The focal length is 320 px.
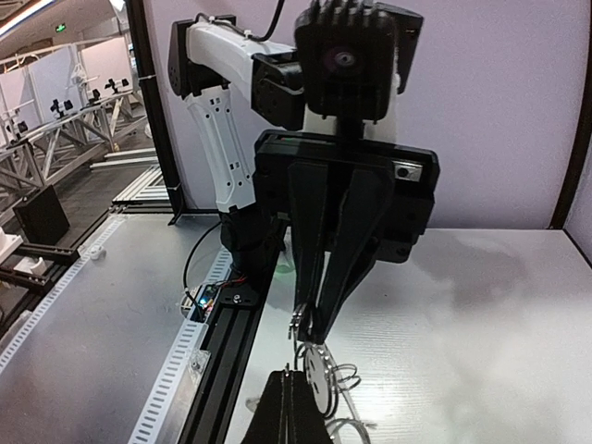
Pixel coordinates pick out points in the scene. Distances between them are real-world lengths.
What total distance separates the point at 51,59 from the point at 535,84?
4.458 m

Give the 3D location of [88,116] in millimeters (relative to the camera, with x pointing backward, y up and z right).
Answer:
(-3411, 1389, -2604)

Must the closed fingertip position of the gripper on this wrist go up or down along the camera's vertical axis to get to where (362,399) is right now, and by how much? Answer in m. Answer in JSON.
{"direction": "down", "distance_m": 0.177}

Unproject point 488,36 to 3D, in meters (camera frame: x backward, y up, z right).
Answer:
(-0.465, 0.369, 0.399)

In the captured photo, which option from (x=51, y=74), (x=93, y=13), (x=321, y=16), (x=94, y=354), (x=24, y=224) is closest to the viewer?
(x=321, y=16)

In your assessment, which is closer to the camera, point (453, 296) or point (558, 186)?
point (453, 296)

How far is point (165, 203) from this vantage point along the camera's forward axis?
2.797ft

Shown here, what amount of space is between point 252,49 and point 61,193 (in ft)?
12.413

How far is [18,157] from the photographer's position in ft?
8.630

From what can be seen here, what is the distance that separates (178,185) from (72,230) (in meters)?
2.219

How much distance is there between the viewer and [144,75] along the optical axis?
60.6 centimetres

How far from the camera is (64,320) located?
49.7cm

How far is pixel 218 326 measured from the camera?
0.486 metres

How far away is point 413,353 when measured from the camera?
0.408 meters

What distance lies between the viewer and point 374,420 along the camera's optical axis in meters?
0.332

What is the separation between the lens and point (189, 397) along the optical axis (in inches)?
14.91

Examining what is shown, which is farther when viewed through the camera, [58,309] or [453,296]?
[58,309]

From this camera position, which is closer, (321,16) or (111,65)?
(321,16)

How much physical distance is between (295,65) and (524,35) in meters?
0.568

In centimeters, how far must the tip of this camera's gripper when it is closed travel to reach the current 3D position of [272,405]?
2.3

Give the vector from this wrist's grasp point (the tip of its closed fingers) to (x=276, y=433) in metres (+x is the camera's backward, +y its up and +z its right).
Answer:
(0.031, 0.003, -0.003)

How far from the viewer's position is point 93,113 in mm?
3451

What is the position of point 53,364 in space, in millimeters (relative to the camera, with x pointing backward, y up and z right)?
(-409, -248, -410)

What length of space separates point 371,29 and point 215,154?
1.302 feet

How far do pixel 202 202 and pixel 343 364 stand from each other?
541 mm

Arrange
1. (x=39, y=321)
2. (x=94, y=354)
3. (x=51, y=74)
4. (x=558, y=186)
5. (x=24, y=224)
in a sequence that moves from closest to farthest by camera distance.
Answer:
(x=94, y=354) < (x=39, y=321) < (x=558, y=186) < (x=24, y=224) < (x=51, y=74)

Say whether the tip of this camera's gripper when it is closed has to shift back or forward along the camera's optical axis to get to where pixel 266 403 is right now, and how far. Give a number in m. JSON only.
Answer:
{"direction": "back", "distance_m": 0.021}
